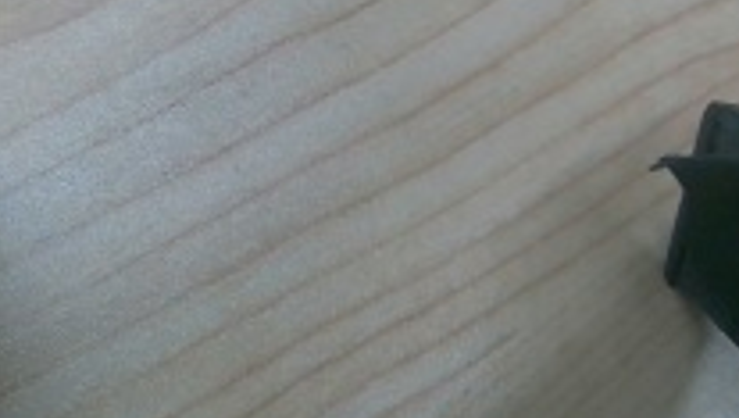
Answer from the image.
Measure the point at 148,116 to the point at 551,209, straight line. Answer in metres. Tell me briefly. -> As the crow flies, the point at 148,116 to the point at 551,209 is 0.054 m.
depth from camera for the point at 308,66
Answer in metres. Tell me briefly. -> Relative to the camera, the point at 308,66 sits at a depth of 0.106 m.
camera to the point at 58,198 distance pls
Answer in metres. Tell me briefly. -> The camera is separated from the point at 58,198 by 0.094 m.
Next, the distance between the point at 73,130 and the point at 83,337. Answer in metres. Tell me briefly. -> The distance of the point at 73,130 from the point at 83,337 is about 0.027 m.
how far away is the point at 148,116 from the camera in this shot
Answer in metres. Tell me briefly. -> The distance between the lens and the point at 148,116 is 0.100 m.
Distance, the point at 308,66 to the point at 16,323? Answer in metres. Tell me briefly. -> Measured point to point, the point at 308,66 and the point at 16,323 are 0.051 m apart.
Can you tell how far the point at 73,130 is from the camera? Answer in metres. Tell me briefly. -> From the viewpoint of this photo, the point at 73,130 is 0.097 m away.
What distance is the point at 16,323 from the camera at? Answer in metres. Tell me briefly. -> Relative to the camera, the point at 16,323 sits at a depth of 0.089 m.
